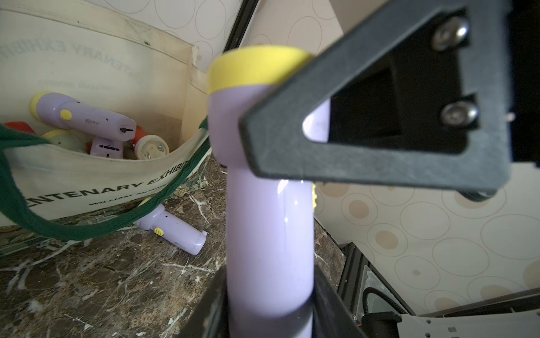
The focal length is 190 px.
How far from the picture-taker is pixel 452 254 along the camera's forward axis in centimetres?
48.7

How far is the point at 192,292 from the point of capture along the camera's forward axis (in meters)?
0.303

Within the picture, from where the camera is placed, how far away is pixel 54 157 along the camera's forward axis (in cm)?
12.5

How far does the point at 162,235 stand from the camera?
0.310 metres

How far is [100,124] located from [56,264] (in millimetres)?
177

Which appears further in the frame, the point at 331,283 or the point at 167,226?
the point at 331,283

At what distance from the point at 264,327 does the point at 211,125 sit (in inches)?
2.66

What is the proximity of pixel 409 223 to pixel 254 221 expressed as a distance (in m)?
0.621

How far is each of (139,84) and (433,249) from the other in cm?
77.0

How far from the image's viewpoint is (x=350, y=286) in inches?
19.62

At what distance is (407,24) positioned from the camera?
0.139ft

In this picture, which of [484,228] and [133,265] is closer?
[133,265]

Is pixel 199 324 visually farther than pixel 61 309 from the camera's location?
No

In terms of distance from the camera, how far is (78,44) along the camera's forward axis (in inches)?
10.06

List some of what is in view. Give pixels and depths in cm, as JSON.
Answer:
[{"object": "green handle", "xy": [88, 231], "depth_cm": 19.3}]

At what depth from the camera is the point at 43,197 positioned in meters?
0.156

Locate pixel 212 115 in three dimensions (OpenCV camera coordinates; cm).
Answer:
(-1.8, -1.7, 6.2)

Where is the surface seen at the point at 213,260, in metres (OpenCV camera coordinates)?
(-0.100, 0.159, 0.351)
